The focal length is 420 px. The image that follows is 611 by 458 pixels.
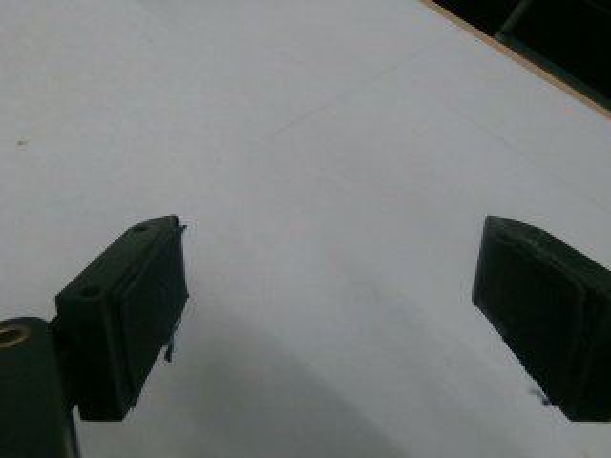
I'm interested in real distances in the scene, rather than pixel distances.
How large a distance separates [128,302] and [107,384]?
1.3 cm

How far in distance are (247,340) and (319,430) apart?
0.03 meters

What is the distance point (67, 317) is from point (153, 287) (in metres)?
0.02

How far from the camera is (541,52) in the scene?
1414mm

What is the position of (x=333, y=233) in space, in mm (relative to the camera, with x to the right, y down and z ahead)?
(11, 2, 164)

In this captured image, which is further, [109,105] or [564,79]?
[564,79]

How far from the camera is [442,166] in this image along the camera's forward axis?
0.724 ft

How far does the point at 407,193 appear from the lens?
19.6 cm

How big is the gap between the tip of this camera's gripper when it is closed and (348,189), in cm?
7.6

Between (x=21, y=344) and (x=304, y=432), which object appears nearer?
(x=21, y=344)

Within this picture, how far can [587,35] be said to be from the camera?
1328mm

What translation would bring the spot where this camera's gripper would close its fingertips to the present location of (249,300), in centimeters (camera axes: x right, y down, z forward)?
(-2.5, 1.7, 2.0)

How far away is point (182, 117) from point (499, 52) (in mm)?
322

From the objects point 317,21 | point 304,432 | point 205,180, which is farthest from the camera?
point 317,21

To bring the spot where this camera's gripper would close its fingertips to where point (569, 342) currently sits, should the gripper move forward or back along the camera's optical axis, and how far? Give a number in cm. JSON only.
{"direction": "back", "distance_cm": 4.2}

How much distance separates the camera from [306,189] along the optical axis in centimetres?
17.4

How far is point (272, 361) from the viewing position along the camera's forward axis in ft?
0.40

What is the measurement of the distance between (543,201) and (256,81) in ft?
0.56

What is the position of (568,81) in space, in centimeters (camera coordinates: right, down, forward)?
(89.8, -50.7, 142.8)

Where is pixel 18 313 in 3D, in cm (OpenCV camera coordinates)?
(-7.6, 2.2, 10.7)

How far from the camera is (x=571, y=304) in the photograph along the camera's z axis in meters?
0.07

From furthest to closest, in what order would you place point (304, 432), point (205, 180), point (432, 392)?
point (205, 180)
point (432, 392)
point (304, 432)

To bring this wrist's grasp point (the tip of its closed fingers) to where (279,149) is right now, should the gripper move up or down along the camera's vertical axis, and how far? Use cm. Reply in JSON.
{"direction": "up", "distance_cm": 4.2}

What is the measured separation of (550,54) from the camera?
1401 mm

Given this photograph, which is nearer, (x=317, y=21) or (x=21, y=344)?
(x=21, y=344)

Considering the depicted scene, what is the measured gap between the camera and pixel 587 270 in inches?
2.87

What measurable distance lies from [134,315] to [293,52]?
214mm
